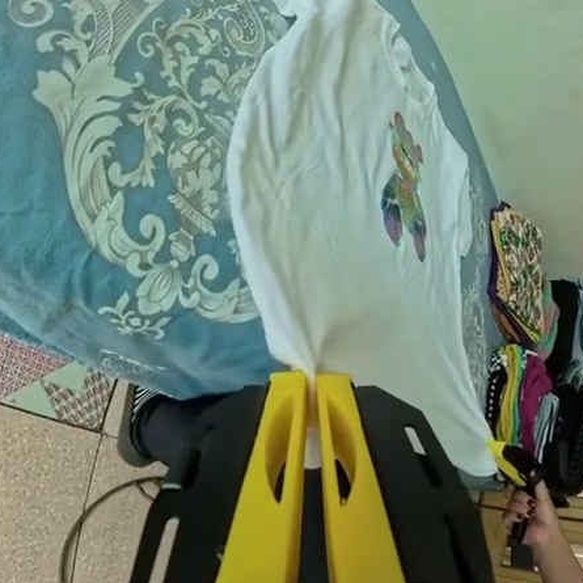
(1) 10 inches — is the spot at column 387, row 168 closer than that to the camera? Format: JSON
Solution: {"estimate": false}
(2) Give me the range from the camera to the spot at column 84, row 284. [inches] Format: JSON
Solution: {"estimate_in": 11.6}
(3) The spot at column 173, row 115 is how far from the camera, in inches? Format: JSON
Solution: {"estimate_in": 13.5}
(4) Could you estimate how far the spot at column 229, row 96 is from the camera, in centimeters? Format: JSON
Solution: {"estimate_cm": 40.3}
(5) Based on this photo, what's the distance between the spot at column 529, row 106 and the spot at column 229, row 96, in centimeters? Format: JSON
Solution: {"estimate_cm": 134.3}
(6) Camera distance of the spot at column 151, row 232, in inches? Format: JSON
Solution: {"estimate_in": 12.3}
